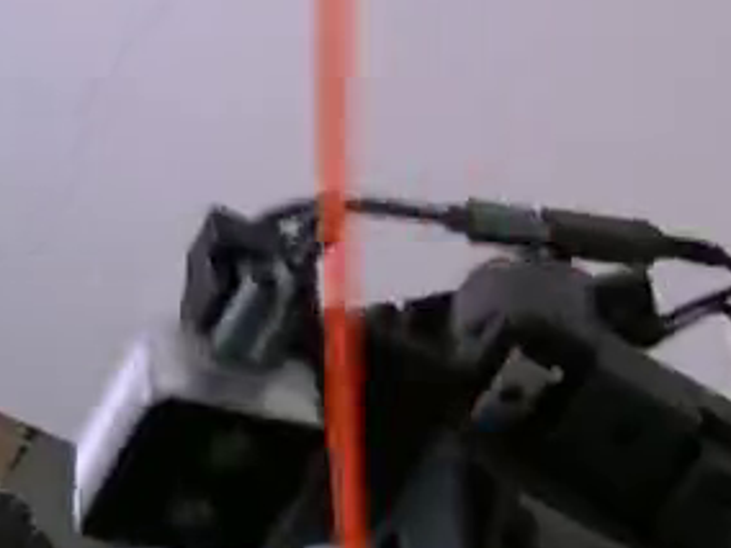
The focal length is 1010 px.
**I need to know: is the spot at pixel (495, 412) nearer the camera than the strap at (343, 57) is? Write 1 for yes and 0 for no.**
1

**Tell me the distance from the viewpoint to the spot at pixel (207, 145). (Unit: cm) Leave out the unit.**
85.8

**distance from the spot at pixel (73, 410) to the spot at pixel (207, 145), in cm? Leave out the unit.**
26.2

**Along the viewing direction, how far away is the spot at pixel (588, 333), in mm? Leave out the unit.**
220

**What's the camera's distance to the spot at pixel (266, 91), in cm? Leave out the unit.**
84.3

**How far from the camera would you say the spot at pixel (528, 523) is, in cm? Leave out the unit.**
20.9

